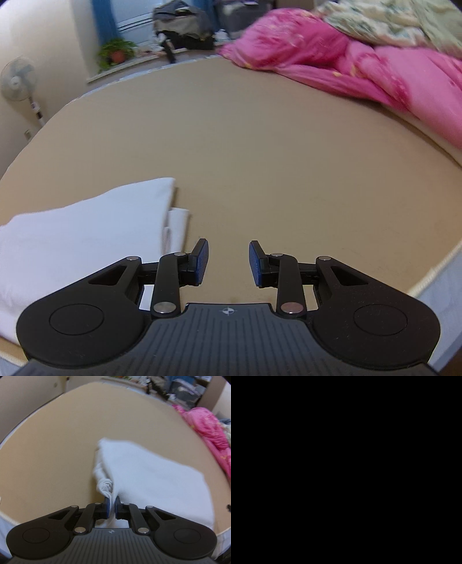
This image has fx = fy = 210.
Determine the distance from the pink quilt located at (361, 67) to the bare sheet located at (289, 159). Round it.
around 0.52 meters
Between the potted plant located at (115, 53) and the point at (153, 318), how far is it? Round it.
around 2.57 meters
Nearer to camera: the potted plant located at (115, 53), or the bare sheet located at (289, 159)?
the bare sheet
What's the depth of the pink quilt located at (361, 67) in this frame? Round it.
around 0.55 meters
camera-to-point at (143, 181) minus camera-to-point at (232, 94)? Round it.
around -0.28 meters
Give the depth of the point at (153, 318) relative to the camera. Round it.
around 0.05 meters
